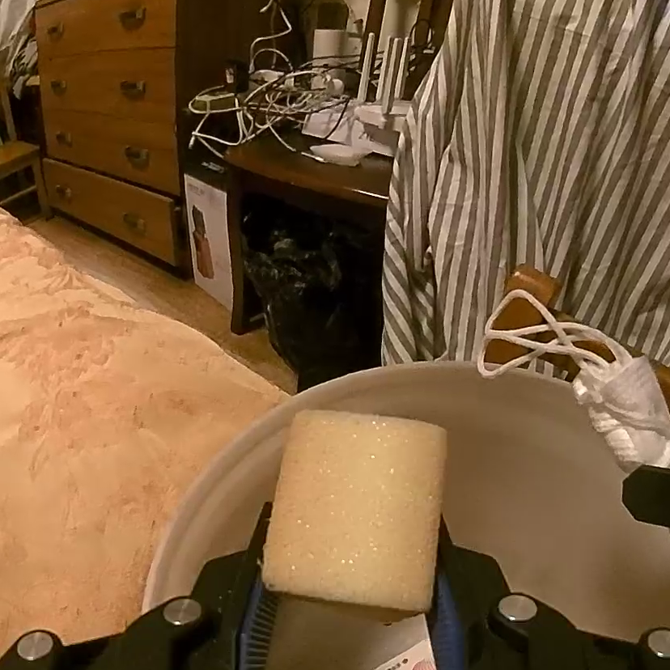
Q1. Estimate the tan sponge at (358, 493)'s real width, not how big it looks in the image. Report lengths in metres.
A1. Roughly 0.033 m.

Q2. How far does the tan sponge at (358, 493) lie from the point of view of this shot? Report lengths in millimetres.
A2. About 97 mm.

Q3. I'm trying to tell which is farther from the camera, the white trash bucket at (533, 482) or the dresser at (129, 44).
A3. the dresser

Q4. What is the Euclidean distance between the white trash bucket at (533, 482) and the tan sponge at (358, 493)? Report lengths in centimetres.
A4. 19.8 cm or so.

